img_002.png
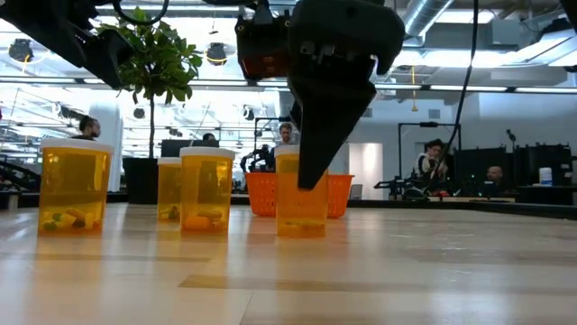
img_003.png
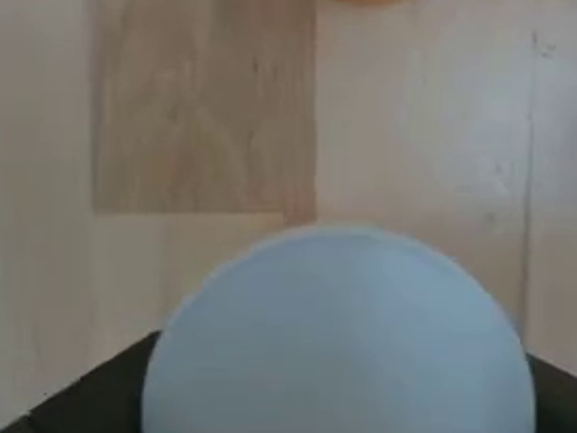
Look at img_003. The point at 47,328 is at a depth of 143mm.
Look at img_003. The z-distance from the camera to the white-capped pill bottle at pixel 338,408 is 78mm.
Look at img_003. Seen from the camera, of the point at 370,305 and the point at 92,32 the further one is the point at 92,32.
